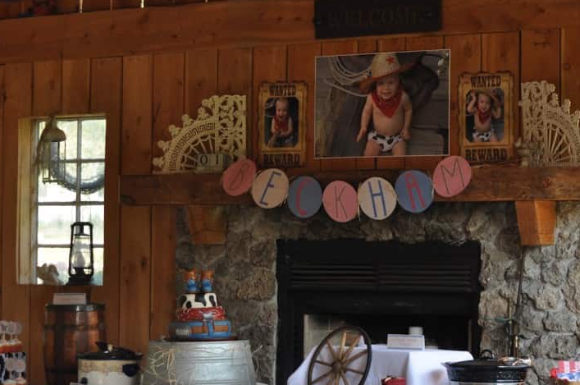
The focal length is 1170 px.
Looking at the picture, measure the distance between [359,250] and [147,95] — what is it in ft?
5.45

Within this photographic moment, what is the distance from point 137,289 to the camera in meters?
7.06

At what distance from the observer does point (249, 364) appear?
5625 millimetres

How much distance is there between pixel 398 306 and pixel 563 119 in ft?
4.45

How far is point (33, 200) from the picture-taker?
24.7 ft

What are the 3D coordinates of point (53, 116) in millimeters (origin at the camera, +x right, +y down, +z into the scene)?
(-1485, -474, 7364)

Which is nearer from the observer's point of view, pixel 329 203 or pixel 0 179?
pixel 329 203

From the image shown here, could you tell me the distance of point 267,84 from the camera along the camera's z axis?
6.76 metres

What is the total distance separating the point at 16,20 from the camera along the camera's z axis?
7.51 metres

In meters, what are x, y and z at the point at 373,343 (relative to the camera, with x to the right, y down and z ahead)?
(0.48, 0.86, 6.67)

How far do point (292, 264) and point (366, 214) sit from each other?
592mm

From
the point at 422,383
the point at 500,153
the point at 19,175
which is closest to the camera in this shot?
the point at 422,383

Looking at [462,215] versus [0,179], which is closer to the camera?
[462,215]

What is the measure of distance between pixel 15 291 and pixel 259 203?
1.89 meters

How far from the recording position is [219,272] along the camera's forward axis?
267 inches

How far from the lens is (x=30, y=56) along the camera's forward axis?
7.45 metres

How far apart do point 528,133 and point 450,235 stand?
2.23 feet

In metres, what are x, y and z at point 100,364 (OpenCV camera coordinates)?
(-0.91, 0.82, 5.60)

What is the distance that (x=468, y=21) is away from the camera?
6.36 meters

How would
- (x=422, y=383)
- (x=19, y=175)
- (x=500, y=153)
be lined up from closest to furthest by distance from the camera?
(x=422, y=383)
(x=500, y=153)
(x=19, y=175)

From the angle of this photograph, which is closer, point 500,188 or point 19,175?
point 500,188

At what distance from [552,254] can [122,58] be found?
289 centimetres

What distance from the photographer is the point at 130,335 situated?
7049 millimetres
